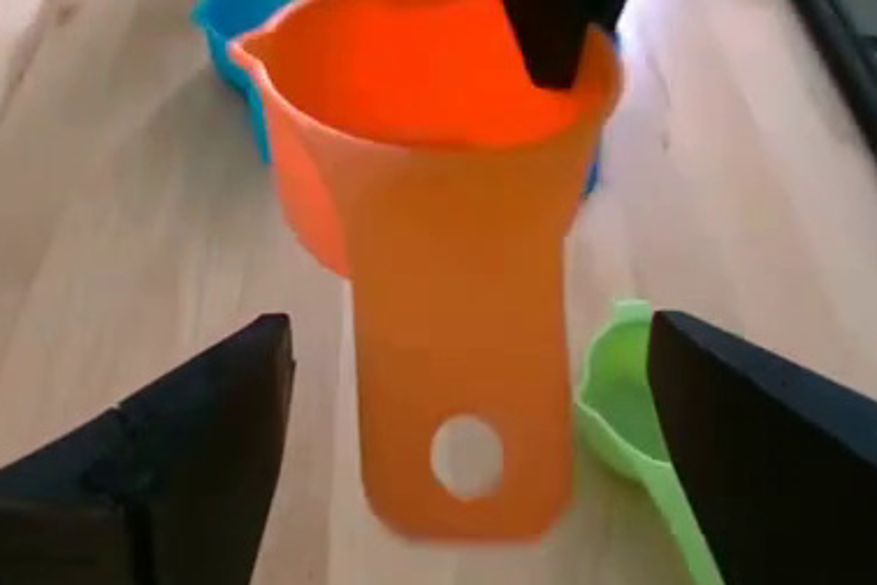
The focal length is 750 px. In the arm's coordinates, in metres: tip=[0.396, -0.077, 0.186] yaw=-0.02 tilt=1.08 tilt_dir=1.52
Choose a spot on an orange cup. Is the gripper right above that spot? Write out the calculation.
Orange cup: pixel (416, 219)
Going straight down, the gripper lands at: (464, 355)
Gap right in the picture ≈ -0.008 m
Gap up in the picture ≈ 0.019 m
Picture right, in the arm's axes = (cos(yaw), sin(yaw)) = (cos(-0.02), sin(-0.02)) = (1.000, -0.020)
Picture up, in the arm's axes = (-sin(yaw), cos(yaw)) = (0.020, 1.000)
Move = gap right · picture right + gap up · picture up = -0.008 · (1.000, -0.020) + 0.019 · (0.020, 1.000) = (-0.008, 0.019) m
Goal = tip + move = (0.396, -0.077) + (-0.008, 0.019) = (0.388, -0.058) m
Length of the move = √((-0.008)² + 0.019²) = 0.021 m
Lined up (within 0.02 m)? 0.021 ≥ 0.02, so no
